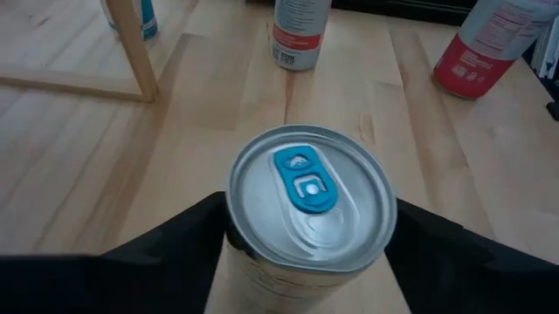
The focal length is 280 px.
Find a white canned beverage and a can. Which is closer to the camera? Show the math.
White canned beverage: at (301, 14), depth ≈ 27.2 cm
Can: at (311, 200), depth ≈ 8.5 cm
Compare the depths: 8.5 < 27.2
Answer: can
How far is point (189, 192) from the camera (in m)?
0.23
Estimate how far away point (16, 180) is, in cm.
21.8
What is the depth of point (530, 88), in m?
0.36
